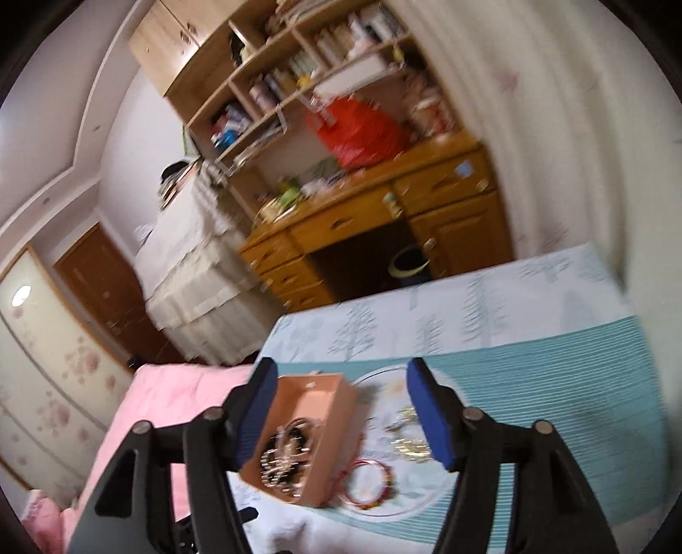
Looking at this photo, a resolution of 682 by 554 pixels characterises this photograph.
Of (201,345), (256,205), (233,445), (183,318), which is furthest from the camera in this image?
(201,345)

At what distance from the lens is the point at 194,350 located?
2.05 metres

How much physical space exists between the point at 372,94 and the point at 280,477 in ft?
4.65

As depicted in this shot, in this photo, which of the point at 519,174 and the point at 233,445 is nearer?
the point at 233,445

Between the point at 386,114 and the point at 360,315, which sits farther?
the point at 386,114

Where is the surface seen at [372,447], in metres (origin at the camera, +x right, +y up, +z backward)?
(0.035, -0.178, -0.264)

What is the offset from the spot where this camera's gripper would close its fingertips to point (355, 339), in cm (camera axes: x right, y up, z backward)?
(2.1, -3.9, -29.1)

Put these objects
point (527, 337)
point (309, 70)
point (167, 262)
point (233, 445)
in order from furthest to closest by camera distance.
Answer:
1. point (167, 262)
2. point (309, 70)
3. point (527, 337)
4. point (233, 445)

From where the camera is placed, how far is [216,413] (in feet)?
0.23

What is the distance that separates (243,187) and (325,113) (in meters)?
0.66

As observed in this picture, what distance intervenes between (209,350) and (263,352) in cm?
161.4

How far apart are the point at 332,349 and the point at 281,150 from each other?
4.400ft

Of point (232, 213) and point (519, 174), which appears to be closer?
point (519, 174)

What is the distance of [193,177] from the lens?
117.9 cm

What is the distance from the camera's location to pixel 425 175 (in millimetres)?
766

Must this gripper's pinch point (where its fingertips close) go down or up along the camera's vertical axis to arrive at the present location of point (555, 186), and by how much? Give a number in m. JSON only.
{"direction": "up", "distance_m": 0.249}

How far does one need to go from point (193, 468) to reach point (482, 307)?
14.18 inches

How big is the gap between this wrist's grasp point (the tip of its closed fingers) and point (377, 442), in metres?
0.20

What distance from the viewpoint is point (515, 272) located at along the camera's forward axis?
0.33 meters

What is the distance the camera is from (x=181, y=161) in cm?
133.1

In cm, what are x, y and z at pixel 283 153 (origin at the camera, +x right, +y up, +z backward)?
(-34.3, 82.1, -135.0)

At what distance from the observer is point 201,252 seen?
129.1cm

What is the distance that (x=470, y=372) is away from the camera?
0.27 meters

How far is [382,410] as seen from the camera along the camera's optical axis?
11.71 inches

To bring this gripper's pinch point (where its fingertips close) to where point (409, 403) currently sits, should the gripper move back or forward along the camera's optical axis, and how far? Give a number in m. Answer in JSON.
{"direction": "forward", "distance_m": 0.155}

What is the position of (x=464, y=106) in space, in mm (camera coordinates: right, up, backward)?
(405, 617, -628)

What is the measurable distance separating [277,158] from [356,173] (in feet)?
2.13
